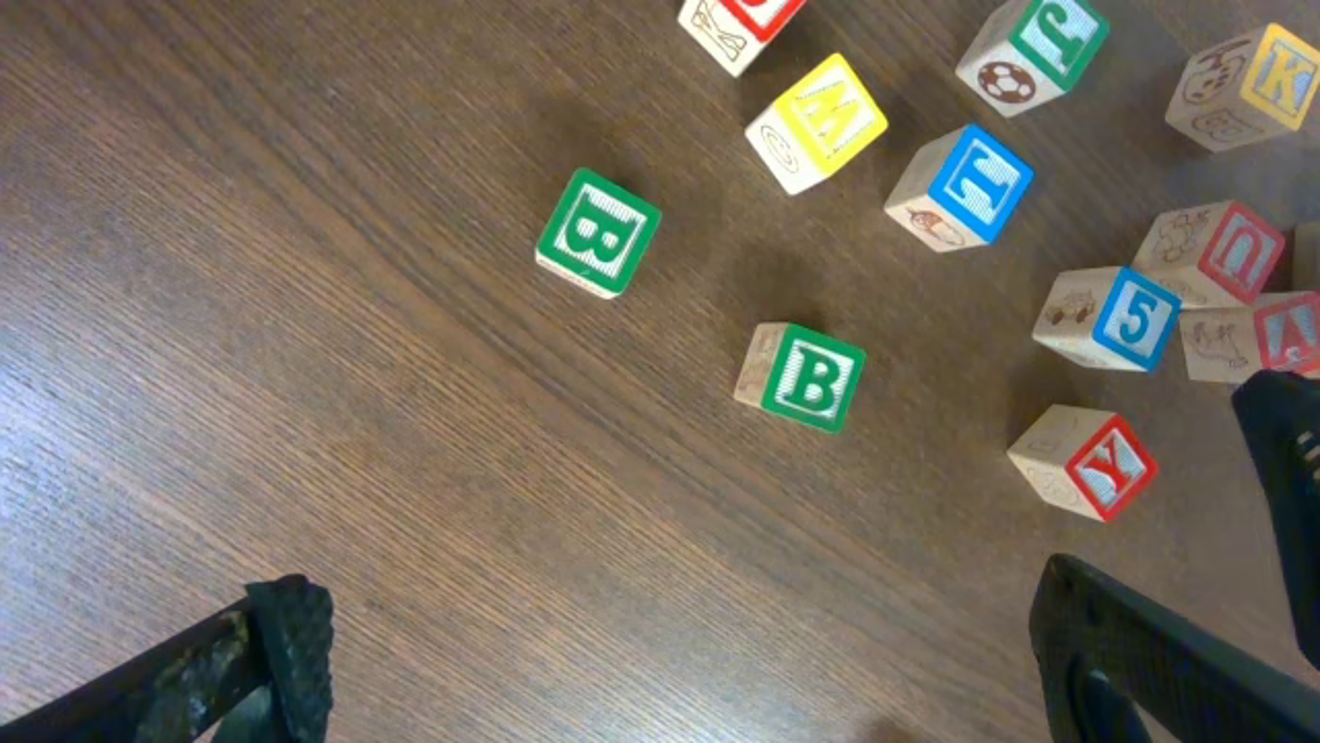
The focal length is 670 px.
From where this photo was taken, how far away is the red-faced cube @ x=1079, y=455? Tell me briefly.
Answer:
The camera is separated from the red-faced cube @ x=1079, y=455 by 24.1 cm.
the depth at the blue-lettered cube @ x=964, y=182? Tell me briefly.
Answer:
The range from the camera to the blue-lettered cube @ x=964, y=182 is 22.5 cm.
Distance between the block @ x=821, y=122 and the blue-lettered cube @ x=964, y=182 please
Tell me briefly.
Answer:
The distance separating the block @ x=821, y=122 and the blue-lettered cube @ x=964, y=182 is roughly 5.4 cm.
